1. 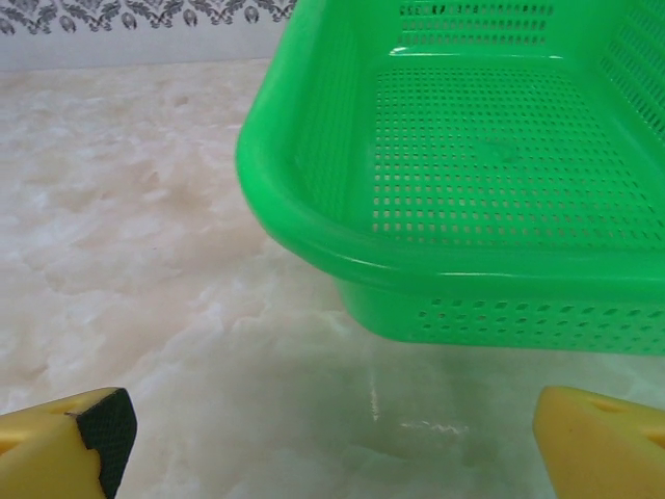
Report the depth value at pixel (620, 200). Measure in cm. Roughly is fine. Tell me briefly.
The estimated depth of pixel (620, 200) from the camera is 25cm.
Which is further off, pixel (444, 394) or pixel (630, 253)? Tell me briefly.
Comparing how far pixel (444, 394) and pixel (630, 253) are from the camera, the farther is pixel (444, 394).
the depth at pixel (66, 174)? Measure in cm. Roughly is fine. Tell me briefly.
The z-distance from the camera to pixel (66, 174) is 30cm.
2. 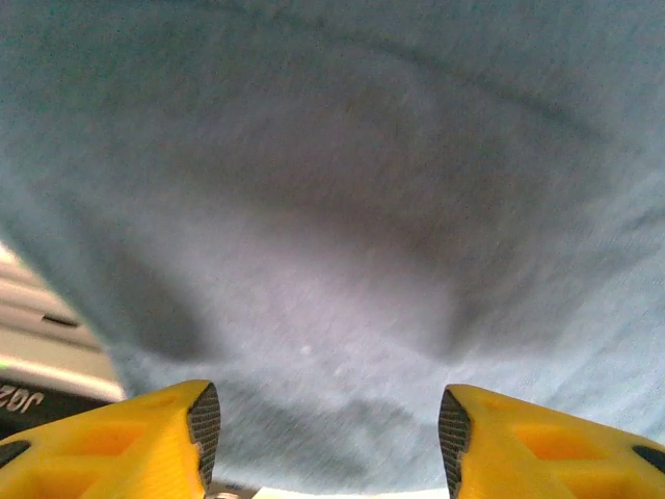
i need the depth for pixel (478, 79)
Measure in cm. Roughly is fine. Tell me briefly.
From the viewpoint of this photo, pixel (478, 79) is 6cm away.
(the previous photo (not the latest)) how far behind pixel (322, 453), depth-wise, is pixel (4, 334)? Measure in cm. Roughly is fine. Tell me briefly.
The range offset of pixel (4, 334) beyond pixel (322, 453) is 4cm.
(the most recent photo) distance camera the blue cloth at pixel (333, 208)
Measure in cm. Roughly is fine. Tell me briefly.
The z-distance from the camera to the blue cloth at pixel (333, 208) is 7cm.
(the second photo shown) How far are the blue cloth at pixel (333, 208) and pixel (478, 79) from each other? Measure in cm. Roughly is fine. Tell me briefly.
A string stretched from the blue cloth at pixel (333, 208) to pixel (478, 79) would measure 3cm.
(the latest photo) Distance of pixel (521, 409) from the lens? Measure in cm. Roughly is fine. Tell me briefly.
Pixel (521, 409) is at a depth of 8cm.
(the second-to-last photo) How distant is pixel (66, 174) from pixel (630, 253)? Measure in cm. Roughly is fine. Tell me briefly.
Measured in 3D, the distance from pixel (630, 253) to pixel (66, 174) is 34cm.
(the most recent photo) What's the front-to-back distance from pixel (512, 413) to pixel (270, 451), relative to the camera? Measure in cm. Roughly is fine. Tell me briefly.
The front-to-back separation from pixel (512, 413) back to pixel (270, 451) is 5cm.
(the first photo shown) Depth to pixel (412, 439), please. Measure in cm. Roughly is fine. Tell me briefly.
Seen from the camera, pixel (412, 439) lies at a depth of 16cm.
